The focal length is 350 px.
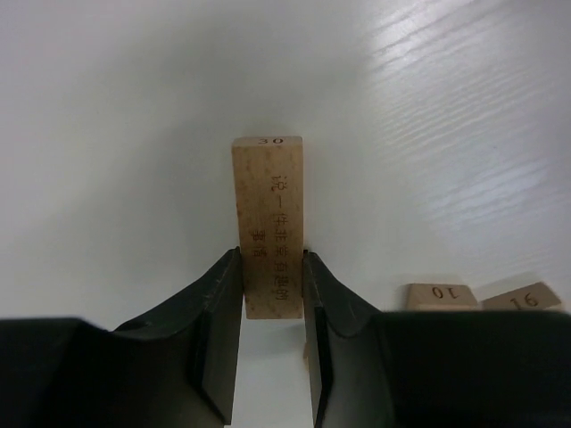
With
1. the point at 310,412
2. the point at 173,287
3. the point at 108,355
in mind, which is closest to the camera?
the point at 108,355

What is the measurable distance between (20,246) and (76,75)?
0.090 metres

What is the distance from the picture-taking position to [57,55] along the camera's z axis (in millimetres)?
124

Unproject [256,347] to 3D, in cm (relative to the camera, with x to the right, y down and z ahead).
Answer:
(-1.6, 6.6, 17.3)

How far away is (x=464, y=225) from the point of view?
0.134 m

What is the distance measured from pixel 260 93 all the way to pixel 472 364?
0.360ft

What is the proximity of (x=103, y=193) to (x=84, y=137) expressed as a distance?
0.023 m

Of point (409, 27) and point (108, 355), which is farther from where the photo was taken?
point (409, 27)

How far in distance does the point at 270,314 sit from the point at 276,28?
10.7cm

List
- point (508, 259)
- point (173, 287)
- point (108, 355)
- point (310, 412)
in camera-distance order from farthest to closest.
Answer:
point (310, 412), point (173, 287), point (508, 259), point (108, 355)

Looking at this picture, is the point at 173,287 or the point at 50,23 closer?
the point at 50,23

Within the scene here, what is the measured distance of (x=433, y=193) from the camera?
13.0cm

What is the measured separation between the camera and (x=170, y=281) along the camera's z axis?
0.529 ft

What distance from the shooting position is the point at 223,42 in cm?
11.6

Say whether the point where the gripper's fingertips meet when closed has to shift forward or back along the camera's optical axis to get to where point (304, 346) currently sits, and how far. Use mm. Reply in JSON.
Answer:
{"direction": "forward", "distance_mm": 20}

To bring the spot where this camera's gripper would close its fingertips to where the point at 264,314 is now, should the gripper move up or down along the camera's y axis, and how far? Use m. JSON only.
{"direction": "down", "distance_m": 0.023}

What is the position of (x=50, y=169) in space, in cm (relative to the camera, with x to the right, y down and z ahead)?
(-9.9, -1.9, 14.4)

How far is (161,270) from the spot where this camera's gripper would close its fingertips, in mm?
53

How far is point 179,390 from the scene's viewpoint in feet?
0.199

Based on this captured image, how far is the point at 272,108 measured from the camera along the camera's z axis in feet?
0.405

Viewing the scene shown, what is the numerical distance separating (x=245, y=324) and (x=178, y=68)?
0.115m

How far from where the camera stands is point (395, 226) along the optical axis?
138mm

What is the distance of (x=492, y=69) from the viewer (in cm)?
11.1

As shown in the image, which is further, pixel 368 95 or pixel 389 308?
pixel 389 308

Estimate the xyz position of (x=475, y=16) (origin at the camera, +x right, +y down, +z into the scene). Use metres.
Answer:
(0.057, -0.060, 0.105)

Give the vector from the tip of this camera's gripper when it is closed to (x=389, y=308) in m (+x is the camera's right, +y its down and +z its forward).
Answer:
(0.051, 0.023, 0.005)
